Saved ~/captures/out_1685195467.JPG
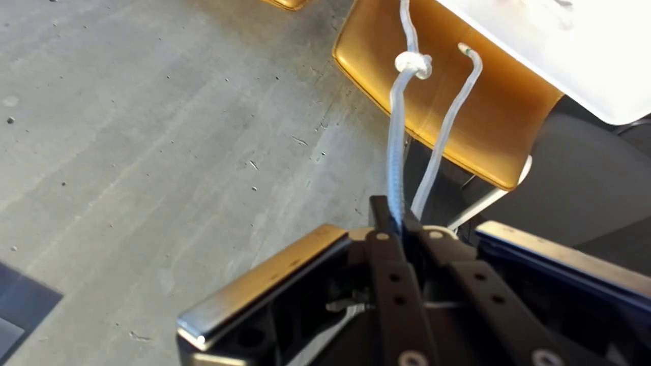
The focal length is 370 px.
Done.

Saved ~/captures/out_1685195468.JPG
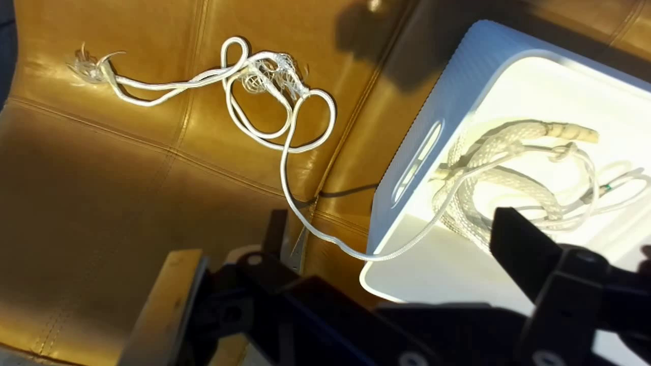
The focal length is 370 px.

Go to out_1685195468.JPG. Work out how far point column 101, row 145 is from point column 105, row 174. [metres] 0.049
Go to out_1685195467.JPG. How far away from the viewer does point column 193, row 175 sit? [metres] 0.468
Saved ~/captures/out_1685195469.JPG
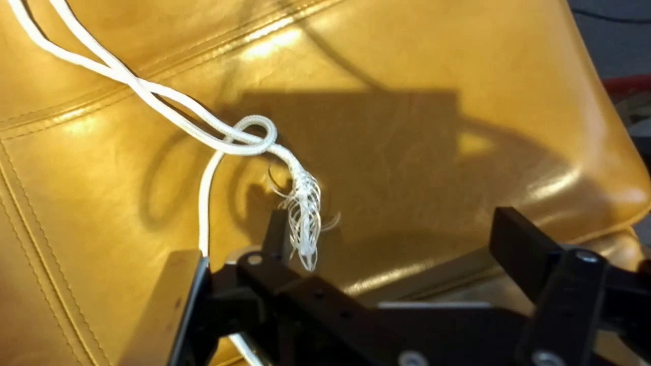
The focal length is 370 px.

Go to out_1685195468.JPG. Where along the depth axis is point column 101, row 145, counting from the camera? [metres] 0.496
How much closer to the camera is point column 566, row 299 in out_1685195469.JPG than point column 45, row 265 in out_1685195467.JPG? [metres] 0.269
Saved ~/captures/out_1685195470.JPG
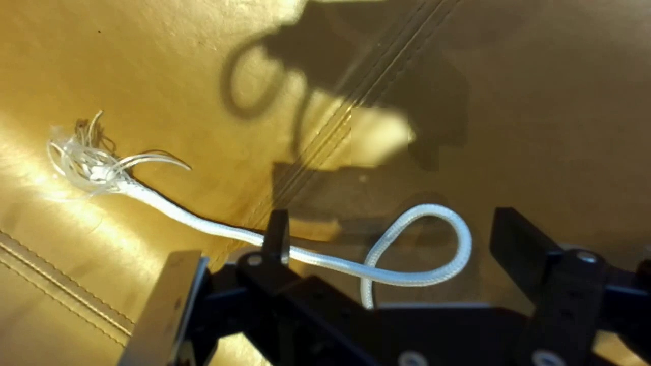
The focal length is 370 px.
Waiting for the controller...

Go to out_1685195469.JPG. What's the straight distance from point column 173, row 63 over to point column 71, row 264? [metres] 0.149
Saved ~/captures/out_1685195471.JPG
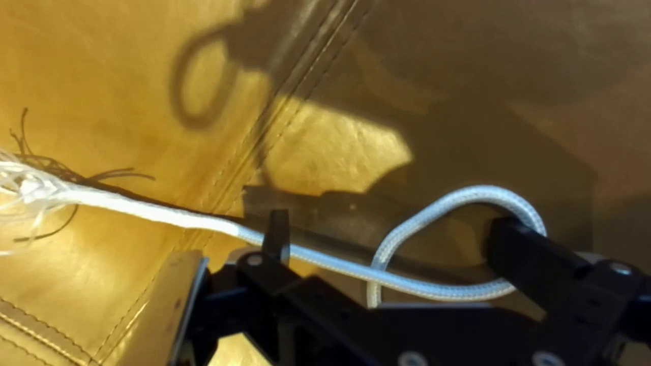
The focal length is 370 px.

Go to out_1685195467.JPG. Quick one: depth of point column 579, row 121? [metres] 1.038
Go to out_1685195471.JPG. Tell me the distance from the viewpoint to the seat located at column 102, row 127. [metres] 0.165
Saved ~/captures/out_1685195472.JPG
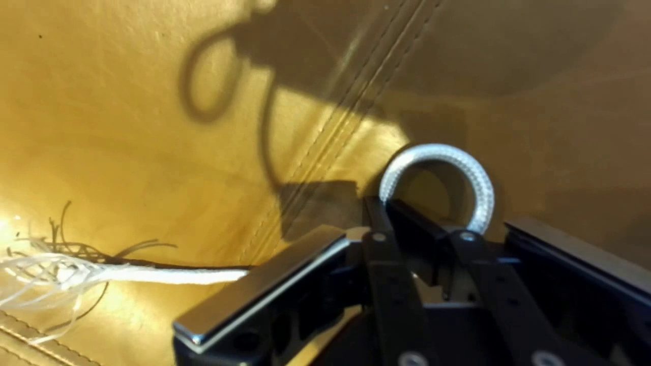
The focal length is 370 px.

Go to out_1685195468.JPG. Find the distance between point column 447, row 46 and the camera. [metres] 0.414
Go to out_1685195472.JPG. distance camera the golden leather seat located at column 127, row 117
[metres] 0.175
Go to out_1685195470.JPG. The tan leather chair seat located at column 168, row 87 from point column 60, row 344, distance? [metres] 0.166
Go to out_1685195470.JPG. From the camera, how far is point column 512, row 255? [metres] 0.143
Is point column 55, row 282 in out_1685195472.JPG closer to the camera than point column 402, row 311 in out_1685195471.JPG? No.
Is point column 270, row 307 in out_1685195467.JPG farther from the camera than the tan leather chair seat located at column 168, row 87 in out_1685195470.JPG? No.
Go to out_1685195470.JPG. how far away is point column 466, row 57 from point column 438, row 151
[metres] 0.047
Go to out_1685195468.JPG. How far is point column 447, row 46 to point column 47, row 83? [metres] 0.500
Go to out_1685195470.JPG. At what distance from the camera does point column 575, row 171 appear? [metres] 0.182
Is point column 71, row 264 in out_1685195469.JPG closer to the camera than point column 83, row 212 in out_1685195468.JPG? Yes.
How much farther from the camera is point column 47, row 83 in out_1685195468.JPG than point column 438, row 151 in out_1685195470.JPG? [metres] 0.288
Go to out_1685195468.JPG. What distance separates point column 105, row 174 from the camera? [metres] 0.472
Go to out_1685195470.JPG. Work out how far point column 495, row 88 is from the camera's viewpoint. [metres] 0.182
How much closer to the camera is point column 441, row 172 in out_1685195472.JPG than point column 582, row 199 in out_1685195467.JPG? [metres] 1.029
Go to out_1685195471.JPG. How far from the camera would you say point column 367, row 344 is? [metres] 0.075
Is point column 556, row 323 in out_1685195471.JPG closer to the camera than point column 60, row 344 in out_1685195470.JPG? Yes.
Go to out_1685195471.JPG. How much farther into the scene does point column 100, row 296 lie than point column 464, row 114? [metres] 0.043
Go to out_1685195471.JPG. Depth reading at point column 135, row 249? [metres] 0.178
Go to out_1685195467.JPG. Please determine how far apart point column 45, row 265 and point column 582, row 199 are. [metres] 1.378
